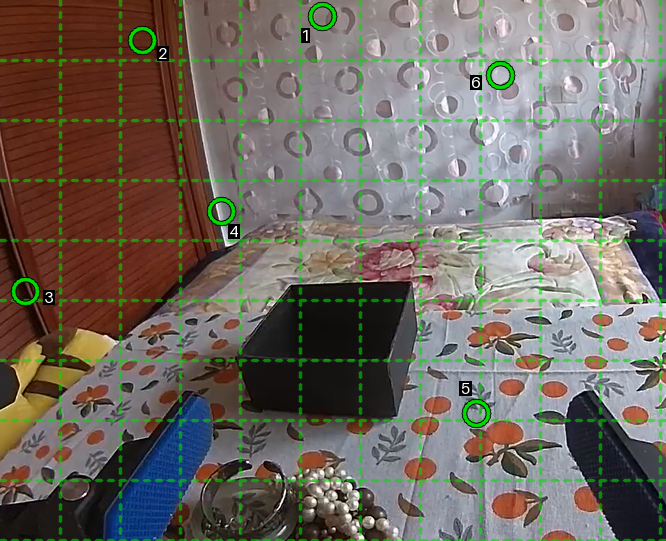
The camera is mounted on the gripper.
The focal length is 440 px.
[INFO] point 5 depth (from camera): 0.31 m.
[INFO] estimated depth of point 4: 2.55 m.
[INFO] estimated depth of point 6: 1.84 m.
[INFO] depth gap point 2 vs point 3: 0.32 m.
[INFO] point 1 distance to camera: 1.96 m.
